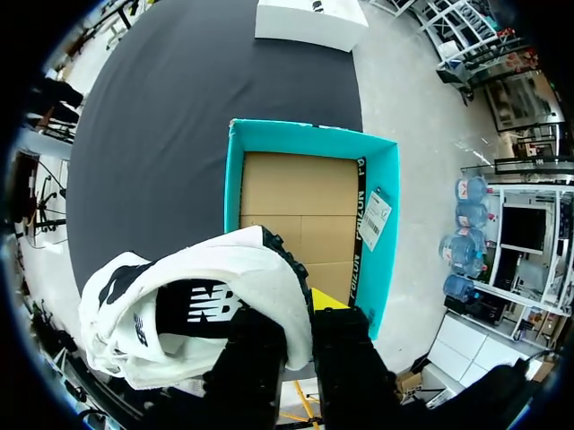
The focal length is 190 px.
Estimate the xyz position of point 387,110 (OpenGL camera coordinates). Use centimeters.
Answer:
(75.9, 96.6, -132.3)

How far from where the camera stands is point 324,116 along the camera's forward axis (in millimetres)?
413

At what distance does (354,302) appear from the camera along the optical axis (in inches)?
16.82

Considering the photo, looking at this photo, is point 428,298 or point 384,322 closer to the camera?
point 384,322

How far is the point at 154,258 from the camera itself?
348 mm

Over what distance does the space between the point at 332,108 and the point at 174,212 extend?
1.497ft

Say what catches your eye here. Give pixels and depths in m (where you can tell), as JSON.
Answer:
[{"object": "shoebox", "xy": [300, 202], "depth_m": 0.414}, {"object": "shoe", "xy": [205, 304]}]

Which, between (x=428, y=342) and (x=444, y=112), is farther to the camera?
(x=428, y=342)

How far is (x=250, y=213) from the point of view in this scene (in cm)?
39.1

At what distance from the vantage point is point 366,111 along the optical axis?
127.8cm

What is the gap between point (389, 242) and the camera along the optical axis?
1.049 ft

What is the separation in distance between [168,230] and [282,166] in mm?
301

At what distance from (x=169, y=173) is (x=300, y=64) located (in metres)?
0.437

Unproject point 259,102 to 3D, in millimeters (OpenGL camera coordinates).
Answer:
(-97, 280, -375)

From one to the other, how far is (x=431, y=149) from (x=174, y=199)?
208.1 centimetres

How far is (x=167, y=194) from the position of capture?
1.139 feet

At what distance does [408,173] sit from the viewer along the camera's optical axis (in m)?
1.406

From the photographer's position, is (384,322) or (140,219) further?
(384,322)
